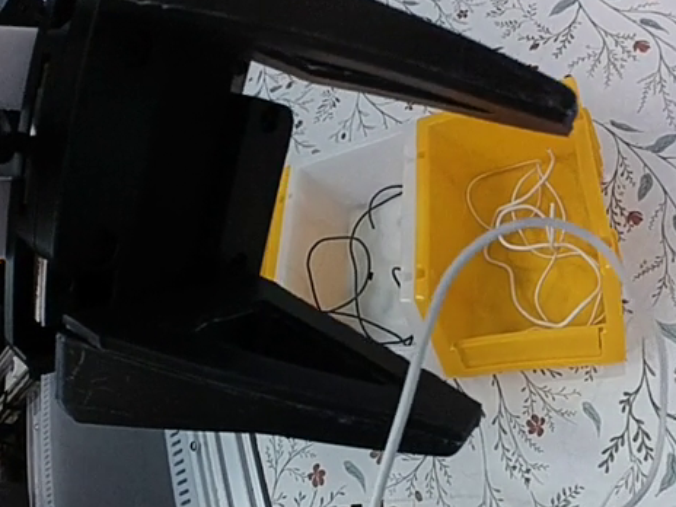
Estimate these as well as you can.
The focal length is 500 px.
depth to the spot at pixel (160, 104): 0.09m.
the spot at pixel (359, 172) rearward offset from the spot at pixel (341, 382): 0.32m.
foreground pick, the spot at pixel (277, 246) vs the spot at pixel (452, 306): The spot at pixel (452, 306).
